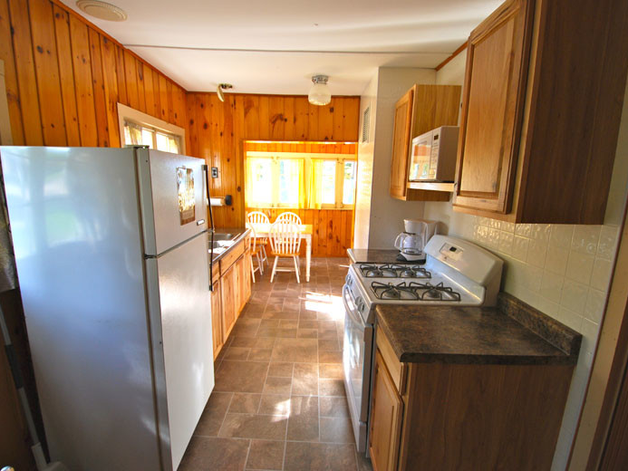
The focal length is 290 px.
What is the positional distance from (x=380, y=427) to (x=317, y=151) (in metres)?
4.83

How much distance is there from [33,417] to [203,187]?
149cm

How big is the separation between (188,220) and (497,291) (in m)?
1.63

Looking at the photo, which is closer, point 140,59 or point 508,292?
point 508,292

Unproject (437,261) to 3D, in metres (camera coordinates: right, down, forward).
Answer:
(0.81, 0.17, 1.97)

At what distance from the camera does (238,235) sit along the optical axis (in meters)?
3.22

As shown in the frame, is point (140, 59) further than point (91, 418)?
Yes

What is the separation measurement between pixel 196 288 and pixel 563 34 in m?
1.89

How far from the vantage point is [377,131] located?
2.69m

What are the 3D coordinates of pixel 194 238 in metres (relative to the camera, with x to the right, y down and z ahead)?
(-0.69, 0.02, 1.65)

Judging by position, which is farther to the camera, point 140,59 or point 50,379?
point 140,59

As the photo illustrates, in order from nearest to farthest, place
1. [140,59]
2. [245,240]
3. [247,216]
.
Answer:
1. [140,59]
2. [245,240]
3. [247,216]

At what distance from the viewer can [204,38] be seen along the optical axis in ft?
6.98

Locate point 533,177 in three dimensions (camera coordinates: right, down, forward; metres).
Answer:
(0.73, -0.19, 1.01)

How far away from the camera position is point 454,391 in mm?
1100

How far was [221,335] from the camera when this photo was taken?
245cm

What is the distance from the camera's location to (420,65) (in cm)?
257

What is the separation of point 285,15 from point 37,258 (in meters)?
1.86

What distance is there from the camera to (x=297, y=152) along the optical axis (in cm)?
552

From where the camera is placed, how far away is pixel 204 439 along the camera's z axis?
1685 millimetres

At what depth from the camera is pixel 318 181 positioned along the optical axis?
18.6 ft

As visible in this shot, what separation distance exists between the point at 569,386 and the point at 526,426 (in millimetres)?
213

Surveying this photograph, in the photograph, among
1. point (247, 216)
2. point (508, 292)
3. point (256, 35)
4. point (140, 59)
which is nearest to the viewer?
point (508, 292)
